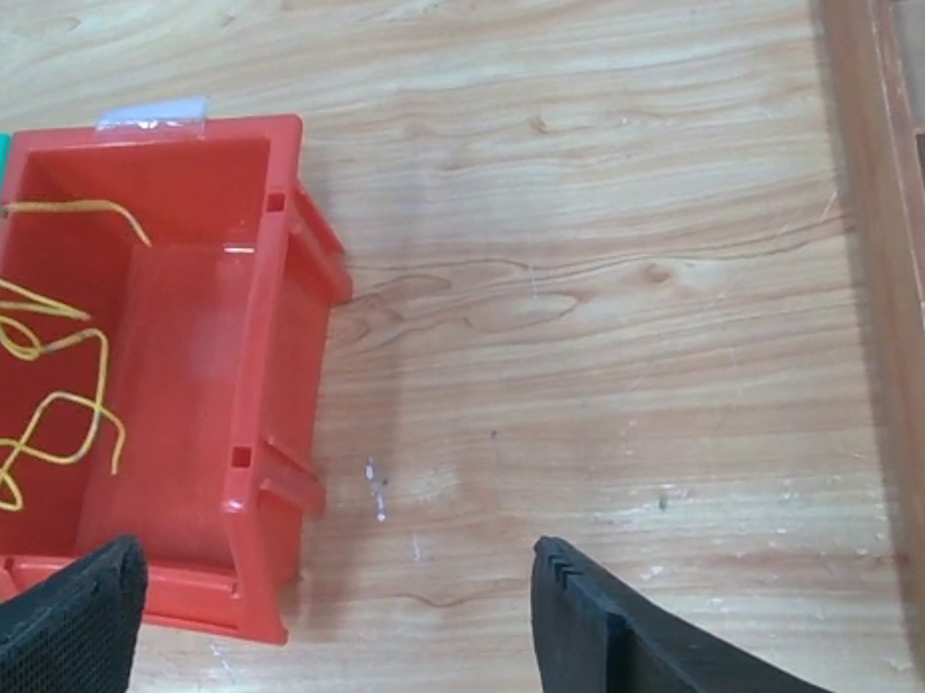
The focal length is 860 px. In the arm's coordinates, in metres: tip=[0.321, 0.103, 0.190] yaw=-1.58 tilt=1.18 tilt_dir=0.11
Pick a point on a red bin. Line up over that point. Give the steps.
Red bin: at (209, 303)
Going straight down, the gripper lands at: (493, 637)
Offset right in the image ≈ -0.117 m
Offset up in the image ≈ 0.145 m
Image right, in the arm's axes = (cos(yaw), sin(yaw)) = (cos(-1.58), sin(-1.58)) = (-0.009, -1.000)
Image up, in the arm's axes = (-sin(yaw), cos(yaw)) = (1.000, -0.009)
Move = offset right · image right + offset up · image up = -0.117 · (-0.009, -1.000) + 0.145 · (1.000, -0.009) = (0.146, 0.116) m
Goal = tip + move = (0.321, 0.103) + (0.146, 0.116) = (0.467, 0.219) m
Length of the move = √(0.146² + 0.116²) = 0.186 m
Lined up to begin with (within 0.02 m)? 0.186 ≥ 0.02, so no
